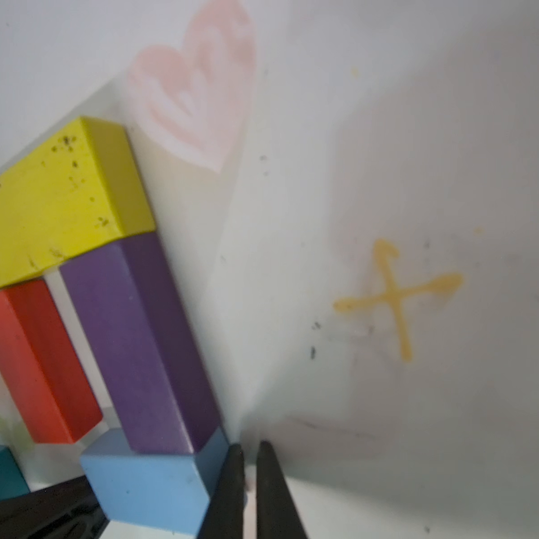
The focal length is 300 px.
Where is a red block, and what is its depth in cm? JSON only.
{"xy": [19, 320], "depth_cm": 10.8}
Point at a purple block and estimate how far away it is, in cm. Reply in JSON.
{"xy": [117, 279], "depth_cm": 8.0}
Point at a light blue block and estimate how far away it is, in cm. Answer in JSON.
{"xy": [153, 491], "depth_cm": 9.8}
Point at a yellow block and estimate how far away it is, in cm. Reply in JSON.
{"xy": [66, 203], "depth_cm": 8.1}
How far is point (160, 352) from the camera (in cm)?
8.2
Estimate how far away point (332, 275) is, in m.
0.072
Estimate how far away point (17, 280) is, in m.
0.101
